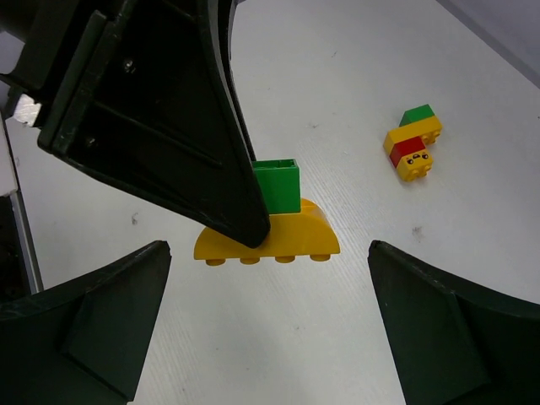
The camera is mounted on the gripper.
How far away along the pointing direction is the yellow lego at pixel <413, 166> from the gripper fingertips in millimeters? Format: JSON Answer: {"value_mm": 201}
